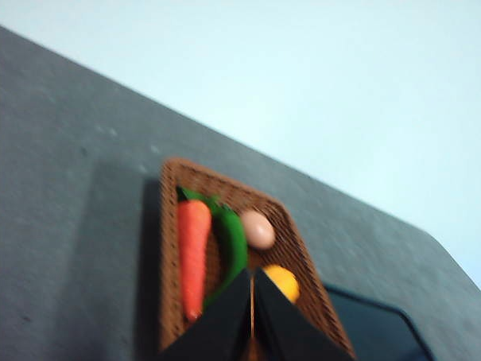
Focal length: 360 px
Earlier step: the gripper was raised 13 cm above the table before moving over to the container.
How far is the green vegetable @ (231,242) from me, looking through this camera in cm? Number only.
41.6
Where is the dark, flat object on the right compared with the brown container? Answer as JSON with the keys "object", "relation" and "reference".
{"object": "dark flat object", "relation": "next to", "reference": "brown container"}
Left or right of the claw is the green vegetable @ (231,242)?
left
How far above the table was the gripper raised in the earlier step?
The gripper was raised 13 cm above the table.
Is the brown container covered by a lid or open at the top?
Open at the top
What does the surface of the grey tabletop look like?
It is dark grey and slightly mottled, with faint lighter patches.
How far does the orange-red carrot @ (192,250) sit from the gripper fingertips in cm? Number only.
25.2
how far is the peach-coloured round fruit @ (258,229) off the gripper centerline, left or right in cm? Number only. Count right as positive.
+0.7
